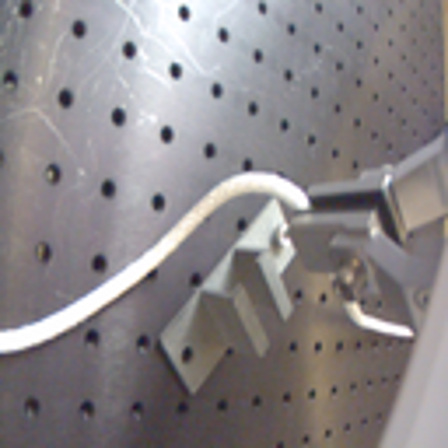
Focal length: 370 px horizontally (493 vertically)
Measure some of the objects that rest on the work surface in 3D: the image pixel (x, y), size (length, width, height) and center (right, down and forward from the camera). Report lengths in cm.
gray metal bracket: [218, 316]; [8.6, 3.0, 3.0]; [1.2, 2.7, 17.8] cm

